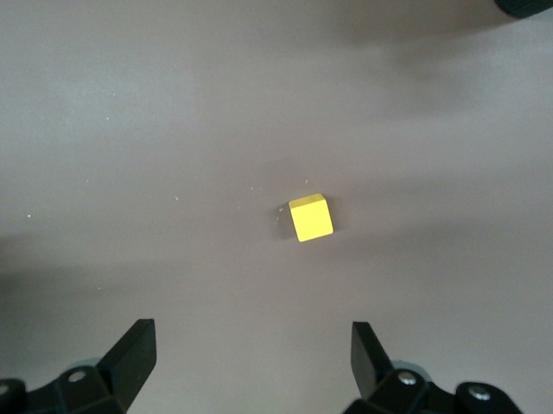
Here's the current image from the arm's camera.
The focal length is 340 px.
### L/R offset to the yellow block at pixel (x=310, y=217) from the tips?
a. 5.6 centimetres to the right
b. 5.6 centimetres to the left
a.

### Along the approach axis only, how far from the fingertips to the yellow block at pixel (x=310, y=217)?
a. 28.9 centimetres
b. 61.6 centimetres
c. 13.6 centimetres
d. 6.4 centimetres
a.

